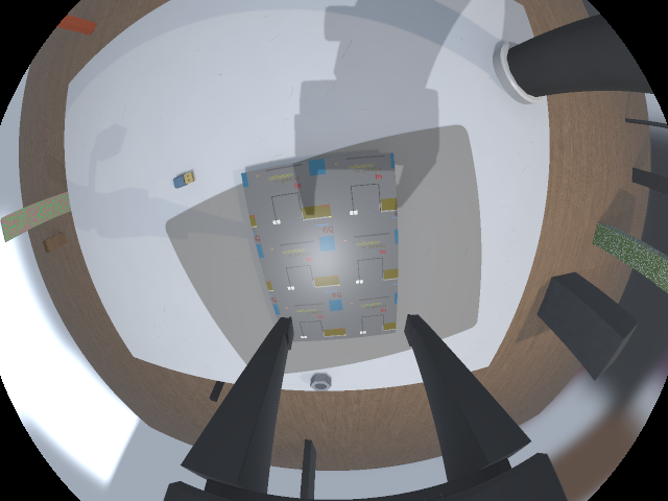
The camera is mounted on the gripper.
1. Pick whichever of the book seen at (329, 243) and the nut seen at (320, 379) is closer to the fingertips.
the book
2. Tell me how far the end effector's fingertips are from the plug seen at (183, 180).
approximately 24.3 centimetres
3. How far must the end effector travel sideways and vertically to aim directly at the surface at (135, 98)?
left 29.2 centimetres, then up 23.7 centimetres
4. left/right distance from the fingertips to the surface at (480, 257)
right 18.9 centimetres
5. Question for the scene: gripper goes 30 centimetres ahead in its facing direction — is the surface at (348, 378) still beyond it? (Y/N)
N
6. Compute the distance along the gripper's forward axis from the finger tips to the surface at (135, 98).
approximately 12.2 centimetres
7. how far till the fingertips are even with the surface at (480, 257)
approximately 12.3 centimetres
